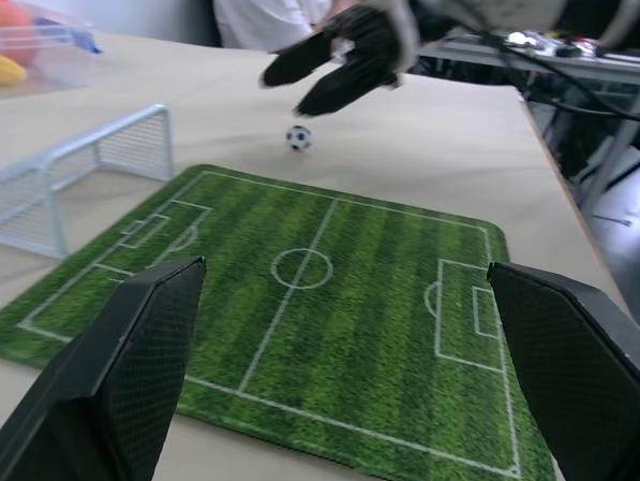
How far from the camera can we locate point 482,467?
5.77 inches

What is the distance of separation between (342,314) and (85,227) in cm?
17.2

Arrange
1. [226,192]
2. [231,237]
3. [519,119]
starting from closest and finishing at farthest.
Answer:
[231,237]
[226,192]
[519,119]

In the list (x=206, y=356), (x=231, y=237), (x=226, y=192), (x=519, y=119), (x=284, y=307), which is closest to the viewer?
(x=206, y=356)

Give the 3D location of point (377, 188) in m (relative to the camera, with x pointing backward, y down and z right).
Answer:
(-0.331, -0.040, 0.045)

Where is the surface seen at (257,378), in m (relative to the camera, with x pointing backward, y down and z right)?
(-0.172, 0.056, -0.026)

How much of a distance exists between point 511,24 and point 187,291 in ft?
1.141

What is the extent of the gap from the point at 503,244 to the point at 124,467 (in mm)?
262

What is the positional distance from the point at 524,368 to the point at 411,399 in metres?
0.092

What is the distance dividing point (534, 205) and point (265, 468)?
0.932 ft

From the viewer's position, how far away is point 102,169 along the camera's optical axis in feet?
1.084

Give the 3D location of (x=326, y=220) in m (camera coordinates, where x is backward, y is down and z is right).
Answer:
(-0.284, -0.013, 0.004)

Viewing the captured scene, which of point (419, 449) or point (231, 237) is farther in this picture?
point (231, 237)

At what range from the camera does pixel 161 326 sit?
7.4cm

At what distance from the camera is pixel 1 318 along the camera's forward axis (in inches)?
7.48

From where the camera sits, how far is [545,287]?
76mm

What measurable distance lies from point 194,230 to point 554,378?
8.88 inches

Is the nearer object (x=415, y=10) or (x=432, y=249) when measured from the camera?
(x=432, y=249)

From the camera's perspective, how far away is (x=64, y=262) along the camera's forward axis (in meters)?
0.227

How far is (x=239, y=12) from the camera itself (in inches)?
46.52

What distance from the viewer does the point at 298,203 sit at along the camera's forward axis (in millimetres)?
300

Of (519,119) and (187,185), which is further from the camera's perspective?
(519,119)

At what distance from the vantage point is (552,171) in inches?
15.59
